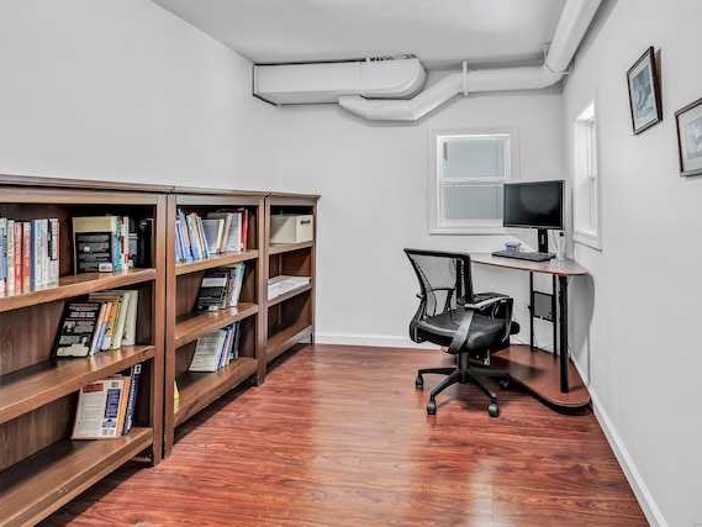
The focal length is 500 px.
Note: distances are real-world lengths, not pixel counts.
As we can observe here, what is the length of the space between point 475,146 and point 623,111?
214 cm

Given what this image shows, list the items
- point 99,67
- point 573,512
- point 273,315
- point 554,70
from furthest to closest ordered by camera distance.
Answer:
point 273,315 → point 554,70 → point 99,67 → point 573,512

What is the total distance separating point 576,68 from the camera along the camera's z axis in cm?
354

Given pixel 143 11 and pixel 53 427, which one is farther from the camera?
pixel 143 11

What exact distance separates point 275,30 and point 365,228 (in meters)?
1.82

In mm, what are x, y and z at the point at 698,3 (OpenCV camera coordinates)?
(1001, -749, 1465)

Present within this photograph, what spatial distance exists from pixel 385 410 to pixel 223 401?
101cm

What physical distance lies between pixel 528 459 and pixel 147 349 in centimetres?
188

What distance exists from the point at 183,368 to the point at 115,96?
5.40 feet

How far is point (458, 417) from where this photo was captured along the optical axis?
2.94 meters

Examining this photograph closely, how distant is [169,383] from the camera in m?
2.44

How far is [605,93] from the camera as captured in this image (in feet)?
8.91

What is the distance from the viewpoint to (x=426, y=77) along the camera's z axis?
436 centimetres

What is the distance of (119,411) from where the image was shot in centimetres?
222

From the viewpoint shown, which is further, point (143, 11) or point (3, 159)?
point (143, 11)

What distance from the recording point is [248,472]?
2296mm

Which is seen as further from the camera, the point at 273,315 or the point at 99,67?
the point at 273,315

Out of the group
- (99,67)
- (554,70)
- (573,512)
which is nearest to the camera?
(573,512)

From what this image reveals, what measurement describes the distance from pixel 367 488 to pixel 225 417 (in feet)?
3.56

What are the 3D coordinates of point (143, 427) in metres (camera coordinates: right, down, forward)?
(-0.97, 0.76, 2.32)

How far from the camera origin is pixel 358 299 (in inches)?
182

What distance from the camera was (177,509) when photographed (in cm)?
200

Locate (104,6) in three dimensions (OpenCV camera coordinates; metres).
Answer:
(-1.29, -1.34, 2.61)
